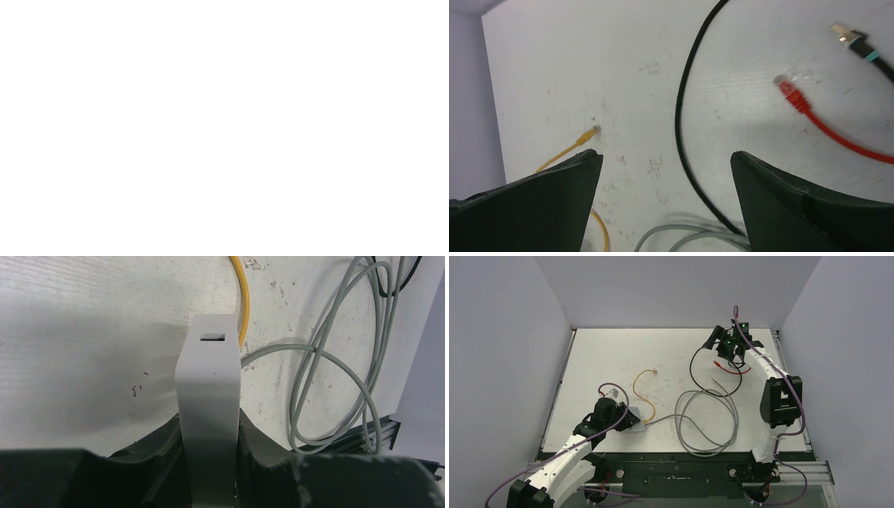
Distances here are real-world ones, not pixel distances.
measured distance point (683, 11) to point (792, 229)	27.2 centimeters.
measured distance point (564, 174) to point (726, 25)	23.3 centimeters.
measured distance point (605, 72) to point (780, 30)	26.5 centimeters.
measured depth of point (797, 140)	22.9 centimeters.
